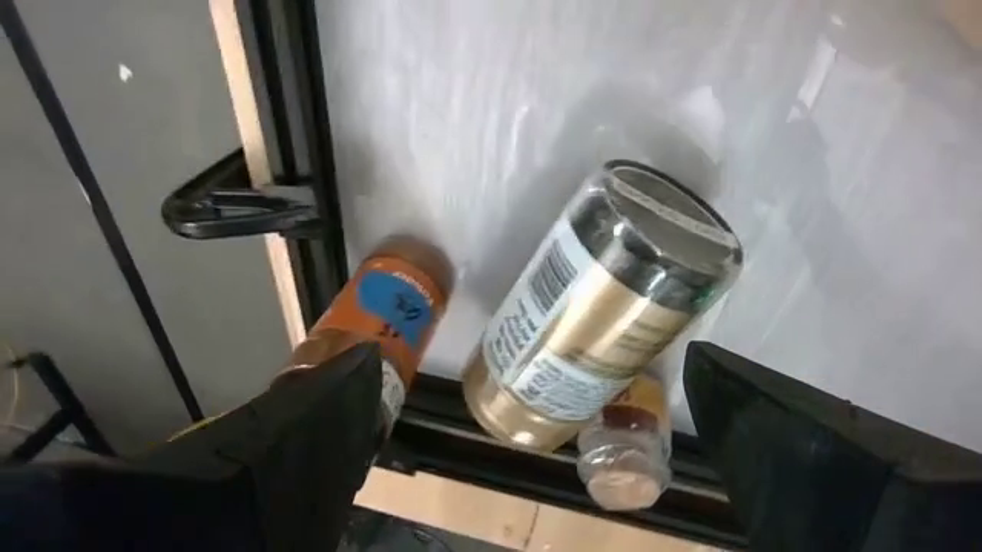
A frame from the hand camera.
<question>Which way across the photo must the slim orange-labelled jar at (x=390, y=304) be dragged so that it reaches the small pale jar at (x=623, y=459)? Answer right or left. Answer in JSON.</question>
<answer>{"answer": "right"}</answer>
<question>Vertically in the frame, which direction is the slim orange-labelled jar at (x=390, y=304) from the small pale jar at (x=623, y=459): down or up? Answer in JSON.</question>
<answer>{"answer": "up"}</answer>
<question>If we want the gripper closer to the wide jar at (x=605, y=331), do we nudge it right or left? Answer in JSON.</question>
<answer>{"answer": "right"}</answer>
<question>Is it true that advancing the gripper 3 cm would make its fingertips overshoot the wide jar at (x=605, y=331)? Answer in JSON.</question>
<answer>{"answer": false}</answer>
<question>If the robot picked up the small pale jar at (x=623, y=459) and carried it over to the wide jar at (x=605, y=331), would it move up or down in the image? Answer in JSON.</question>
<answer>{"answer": "up"}</answer>
